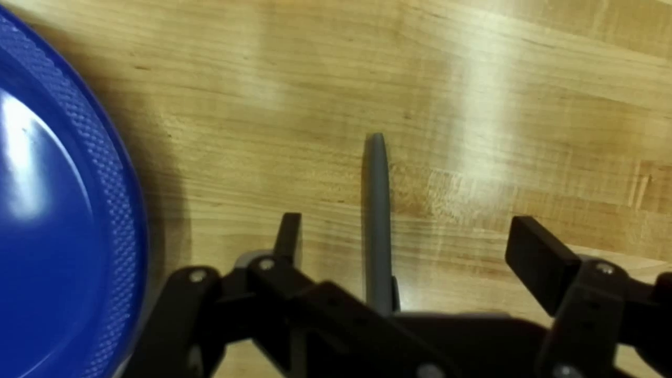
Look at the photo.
depth reading for the table at (273,132) (cm):
18.4
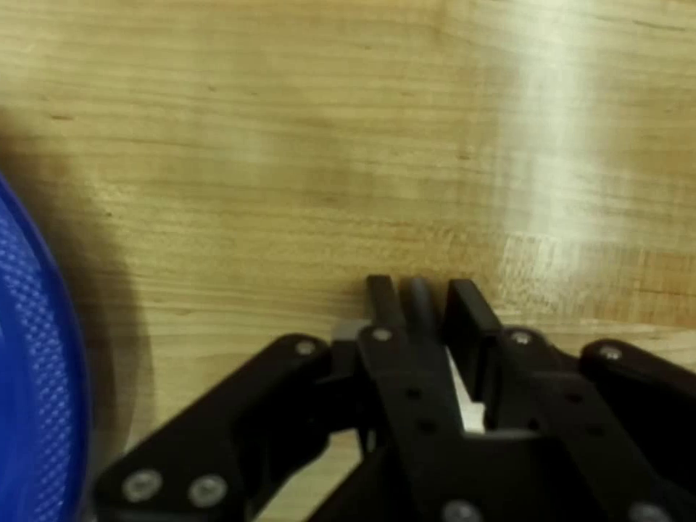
depth reading for the pen at (422,299) (cm):
17.2
